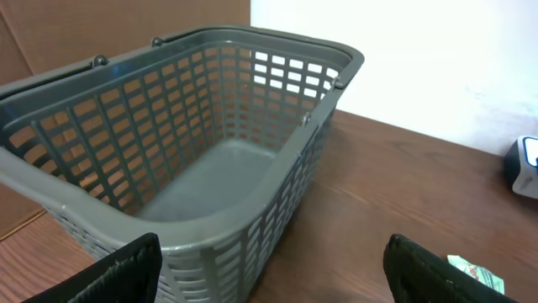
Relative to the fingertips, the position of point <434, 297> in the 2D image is lower.
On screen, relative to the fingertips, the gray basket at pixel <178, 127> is higher.
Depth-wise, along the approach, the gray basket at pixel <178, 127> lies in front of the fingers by 39.8 centimetres.
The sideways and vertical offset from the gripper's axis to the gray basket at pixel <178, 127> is 17.0 centimetres left and 10.9 centimetres down.
